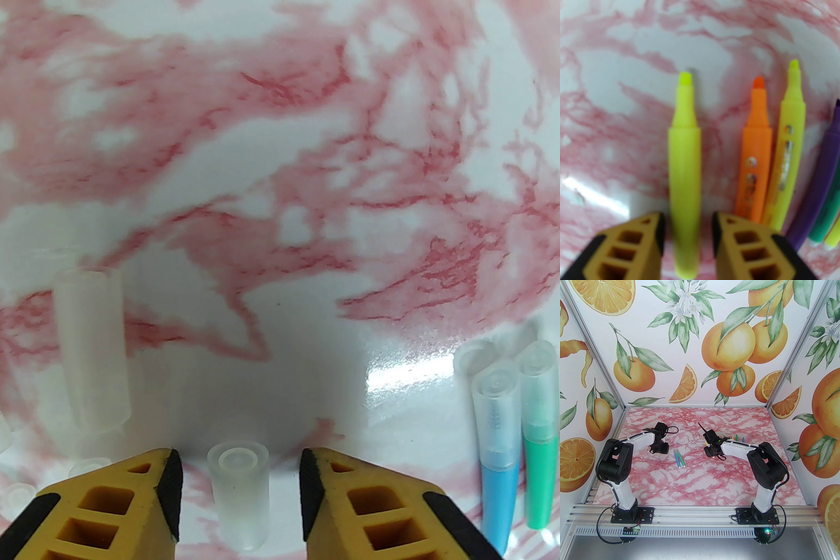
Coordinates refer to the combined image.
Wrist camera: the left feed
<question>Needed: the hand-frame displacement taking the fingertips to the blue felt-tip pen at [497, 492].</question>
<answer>10 centimeters right / 2 centimeters down / 2 centimeters back.</answer>
